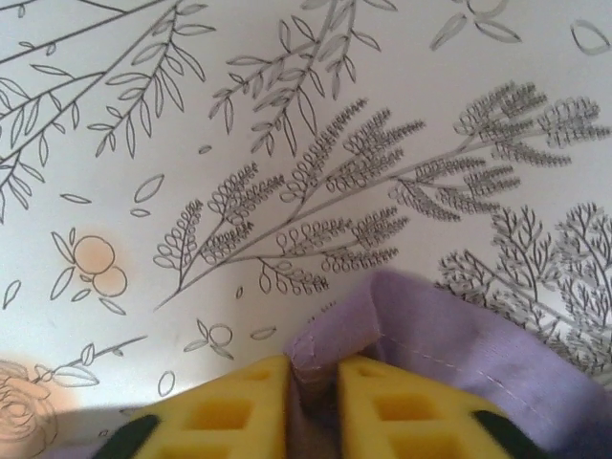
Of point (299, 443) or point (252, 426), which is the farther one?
point (299, 443)

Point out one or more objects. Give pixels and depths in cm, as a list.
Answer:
- t-shirt [449, 335]: 8.7 cm

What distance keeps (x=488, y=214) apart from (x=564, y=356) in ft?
0.138

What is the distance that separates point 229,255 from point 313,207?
2.3 centimetres

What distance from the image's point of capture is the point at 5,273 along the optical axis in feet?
0.301

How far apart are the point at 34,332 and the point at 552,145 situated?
134mm

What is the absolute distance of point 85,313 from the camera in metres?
0.093

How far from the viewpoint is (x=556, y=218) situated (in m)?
0.087

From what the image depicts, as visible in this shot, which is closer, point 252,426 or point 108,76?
point 252,426

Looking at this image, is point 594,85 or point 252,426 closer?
point 252,426

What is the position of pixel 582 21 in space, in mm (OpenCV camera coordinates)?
(59, -45, 79)

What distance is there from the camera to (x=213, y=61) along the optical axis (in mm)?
82

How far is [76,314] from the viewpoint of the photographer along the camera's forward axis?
9.3 centimetres

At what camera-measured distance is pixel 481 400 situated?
0.220 ft

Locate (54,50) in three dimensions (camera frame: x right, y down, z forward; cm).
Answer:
(-5.7, -4.0, 8.3)

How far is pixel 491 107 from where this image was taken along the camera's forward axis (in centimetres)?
8.3

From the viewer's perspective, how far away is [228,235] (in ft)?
0.292
